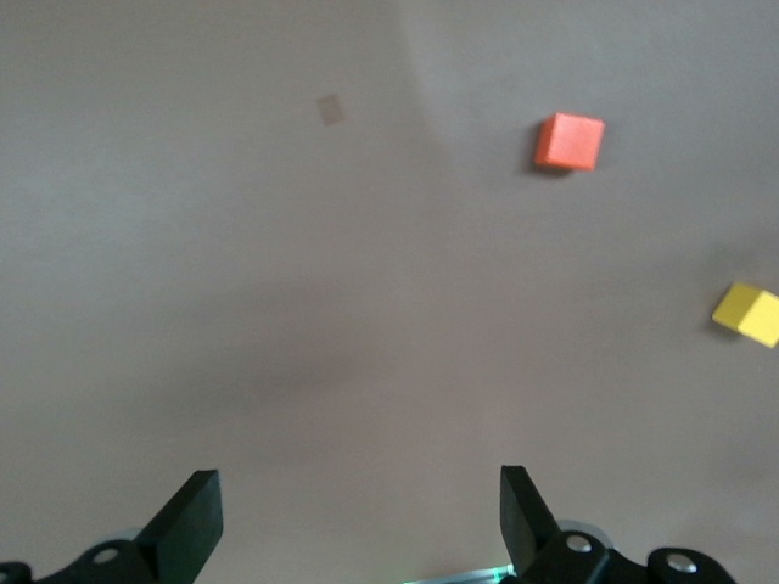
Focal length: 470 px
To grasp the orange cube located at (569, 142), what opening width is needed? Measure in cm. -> 6.5cm
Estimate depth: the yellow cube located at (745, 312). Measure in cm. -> 53.1cm
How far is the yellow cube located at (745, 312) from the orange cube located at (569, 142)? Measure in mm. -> 287mm
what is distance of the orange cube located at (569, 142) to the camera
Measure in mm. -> 477mm
